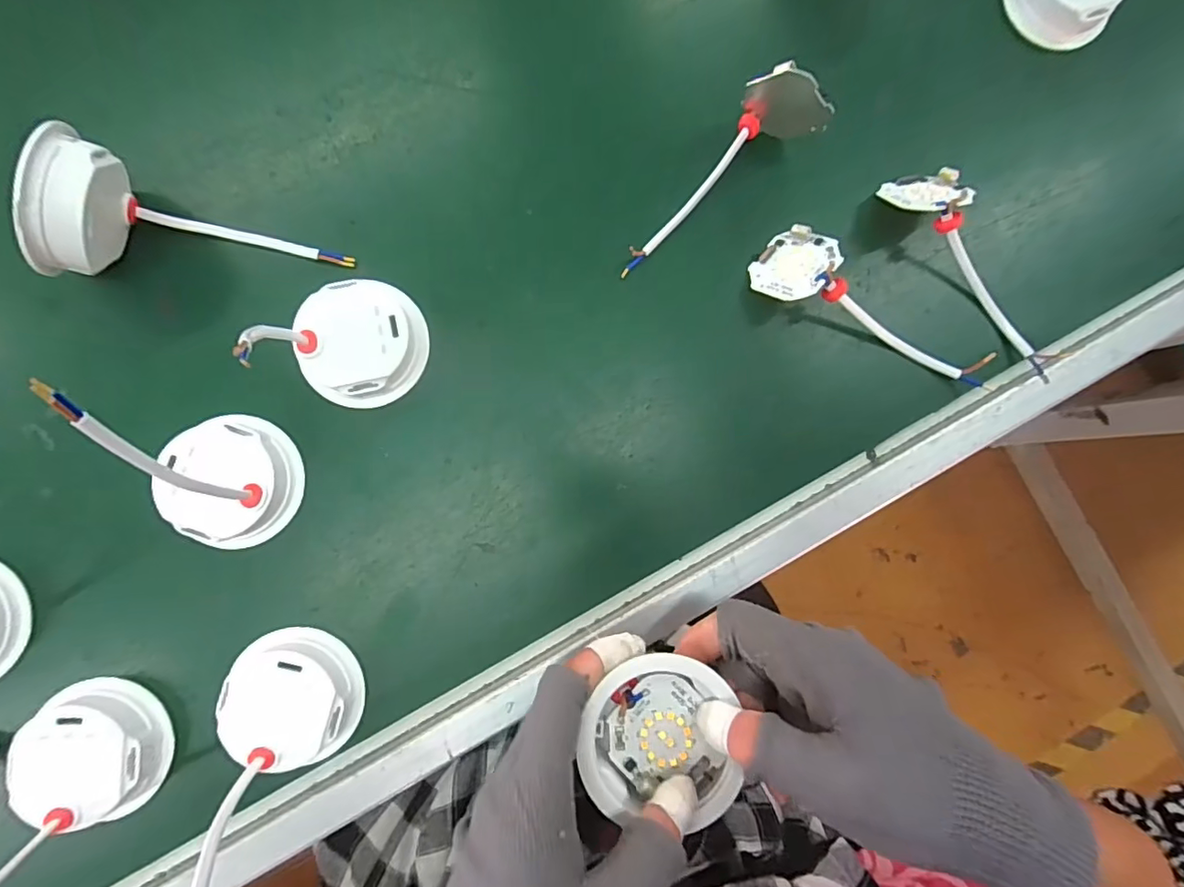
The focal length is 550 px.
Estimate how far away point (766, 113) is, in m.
0.324
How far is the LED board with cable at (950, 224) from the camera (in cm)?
32.9
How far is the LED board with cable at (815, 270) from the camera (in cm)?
32.5
